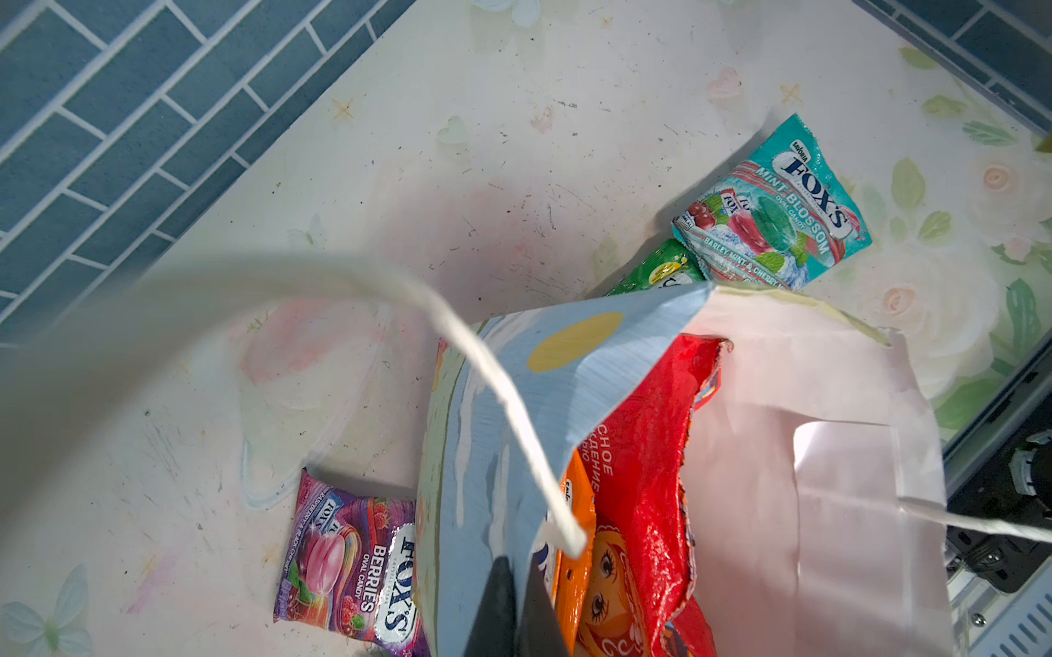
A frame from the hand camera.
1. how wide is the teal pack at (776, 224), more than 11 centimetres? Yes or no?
Yes.
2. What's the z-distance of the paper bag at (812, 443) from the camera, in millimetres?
181 millimetres.
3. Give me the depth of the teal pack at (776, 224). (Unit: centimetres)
33.6 centimetres.
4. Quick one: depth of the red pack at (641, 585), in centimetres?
17.7 centimetres.
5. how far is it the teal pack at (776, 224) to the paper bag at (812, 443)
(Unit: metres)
0.237 metres.
